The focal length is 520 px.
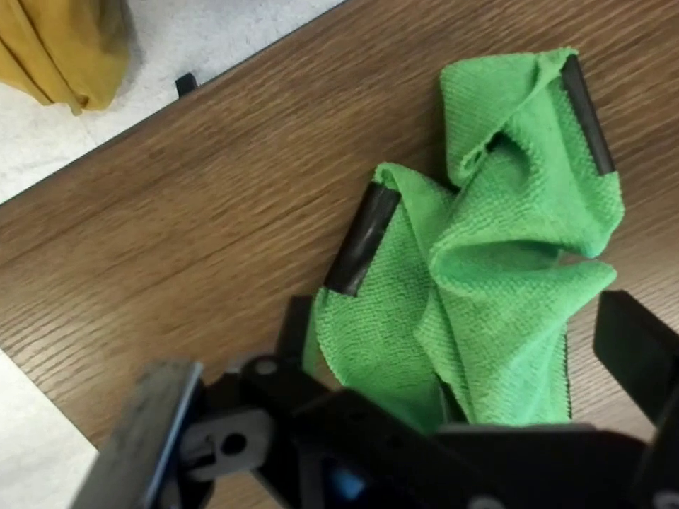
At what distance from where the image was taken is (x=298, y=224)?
216mm

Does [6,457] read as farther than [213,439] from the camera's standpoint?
Yes

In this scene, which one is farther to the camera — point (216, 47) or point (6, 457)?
point (6, 457)

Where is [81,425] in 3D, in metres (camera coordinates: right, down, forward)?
(-0.121, 0.080, 0.252)

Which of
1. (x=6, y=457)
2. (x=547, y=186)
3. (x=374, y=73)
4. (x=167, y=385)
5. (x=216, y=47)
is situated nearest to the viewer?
(x=167, y=385)

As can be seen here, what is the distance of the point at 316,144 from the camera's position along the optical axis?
8.00 inches

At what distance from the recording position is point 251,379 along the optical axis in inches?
4.38

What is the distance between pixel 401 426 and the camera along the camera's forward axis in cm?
8.8

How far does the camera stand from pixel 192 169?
0.681ft

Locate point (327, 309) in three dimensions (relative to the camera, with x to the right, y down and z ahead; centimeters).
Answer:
(-0.5, 2.2, 20.7)

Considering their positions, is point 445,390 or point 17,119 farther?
point 17,119

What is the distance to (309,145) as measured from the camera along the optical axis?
20.3cm

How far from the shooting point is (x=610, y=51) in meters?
0.192

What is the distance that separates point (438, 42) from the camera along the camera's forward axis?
190 millimetres

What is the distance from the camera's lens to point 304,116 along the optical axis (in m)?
0.199

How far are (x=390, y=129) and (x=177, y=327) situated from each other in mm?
127

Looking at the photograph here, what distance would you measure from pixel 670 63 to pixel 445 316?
134mm

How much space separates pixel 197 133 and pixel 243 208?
0.033 metres

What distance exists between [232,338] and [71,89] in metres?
0.621

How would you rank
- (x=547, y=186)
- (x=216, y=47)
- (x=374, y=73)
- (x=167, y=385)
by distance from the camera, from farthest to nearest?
(x=216, y=47) > (x=374, y=73) > (x=547, y=186) > (x=167, y=385)

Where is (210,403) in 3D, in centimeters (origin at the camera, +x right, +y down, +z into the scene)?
(-2.7, 3.2, 11.2)

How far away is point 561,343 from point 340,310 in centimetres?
9.4

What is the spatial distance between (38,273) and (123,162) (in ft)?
0.206
